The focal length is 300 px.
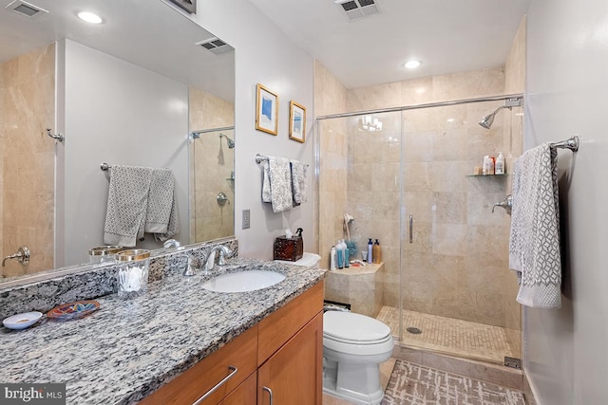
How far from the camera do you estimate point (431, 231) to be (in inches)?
114

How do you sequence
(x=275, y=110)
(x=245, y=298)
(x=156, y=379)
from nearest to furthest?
1. (x=156, y=379)
2. (x=245, y=298)
3. (x=275, y=110)

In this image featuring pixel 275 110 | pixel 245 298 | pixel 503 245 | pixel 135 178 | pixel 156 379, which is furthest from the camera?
pixel 503 245

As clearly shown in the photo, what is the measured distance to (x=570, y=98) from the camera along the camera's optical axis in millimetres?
1187

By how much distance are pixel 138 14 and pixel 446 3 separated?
179cm

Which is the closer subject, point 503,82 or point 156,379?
point 156,379

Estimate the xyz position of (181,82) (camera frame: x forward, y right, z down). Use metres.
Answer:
(1.43, -0.58, -0.57)

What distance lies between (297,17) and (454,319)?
2.89m

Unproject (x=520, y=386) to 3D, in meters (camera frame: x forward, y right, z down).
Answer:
(1.96, 1.42, 1.21)

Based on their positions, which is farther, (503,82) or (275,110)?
(503,82)

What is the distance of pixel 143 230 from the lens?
127 cm

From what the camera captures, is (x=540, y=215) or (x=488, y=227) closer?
(x=540, y=215)

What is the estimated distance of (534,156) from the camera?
127cm

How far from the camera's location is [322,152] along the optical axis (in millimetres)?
2832

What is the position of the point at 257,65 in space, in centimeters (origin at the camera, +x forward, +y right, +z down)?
(193, -30, -89)

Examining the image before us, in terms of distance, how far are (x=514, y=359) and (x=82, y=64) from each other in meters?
2.90

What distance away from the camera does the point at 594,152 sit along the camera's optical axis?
984mm

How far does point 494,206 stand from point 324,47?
200 cm

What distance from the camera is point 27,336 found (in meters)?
0.74

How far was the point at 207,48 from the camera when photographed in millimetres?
1577

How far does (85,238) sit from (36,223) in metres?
0.14

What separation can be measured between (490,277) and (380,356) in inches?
61.3

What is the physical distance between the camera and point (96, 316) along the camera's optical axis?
2.84 ft
